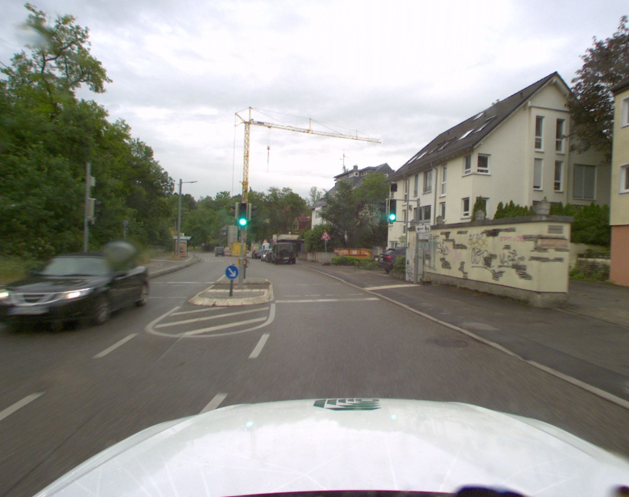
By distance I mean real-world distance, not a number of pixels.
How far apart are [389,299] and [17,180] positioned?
19.0 meters

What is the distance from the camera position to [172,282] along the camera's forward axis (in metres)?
18.3

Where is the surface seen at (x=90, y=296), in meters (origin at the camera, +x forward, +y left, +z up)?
(8.36, 4.44, -0.94)

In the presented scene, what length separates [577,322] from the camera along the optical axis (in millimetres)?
7351

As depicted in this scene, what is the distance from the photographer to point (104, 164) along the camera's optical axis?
28.8m

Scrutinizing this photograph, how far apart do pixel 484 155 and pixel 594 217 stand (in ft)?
26.2

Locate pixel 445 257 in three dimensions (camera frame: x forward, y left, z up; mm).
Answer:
(14621, -4934, -336)

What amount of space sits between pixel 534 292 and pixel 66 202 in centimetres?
2182

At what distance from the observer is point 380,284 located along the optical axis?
52.4 ft

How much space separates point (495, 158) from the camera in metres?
25.1

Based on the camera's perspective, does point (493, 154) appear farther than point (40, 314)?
Yes

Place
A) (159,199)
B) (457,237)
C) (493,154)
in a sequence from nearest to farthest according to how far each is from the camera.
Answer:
(457,237) → (493,154) → (159,199)

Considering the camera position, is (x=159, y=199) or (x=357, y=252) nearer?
(x=357, y=252)

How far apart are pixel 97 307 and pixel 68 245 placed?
18.1 m

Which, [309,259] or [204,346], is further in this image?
[309,259]

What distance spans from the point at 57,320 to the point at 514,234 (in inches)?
423

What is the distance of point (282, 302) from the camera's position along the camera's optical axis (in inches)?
456

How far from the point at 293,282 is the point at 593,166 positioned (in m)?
22.8

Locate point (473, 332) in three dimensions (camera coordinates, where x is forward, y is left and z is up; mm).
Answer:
(6886, -2818, -1452)

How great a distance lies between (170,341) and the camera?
685 cm

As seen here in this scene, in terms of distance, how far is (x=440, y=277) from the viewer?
590 inches

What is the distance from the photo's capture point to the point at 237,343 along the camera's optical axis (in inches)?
264

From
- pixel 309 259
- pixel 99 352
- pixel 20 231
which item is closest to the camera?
pixel 99 352
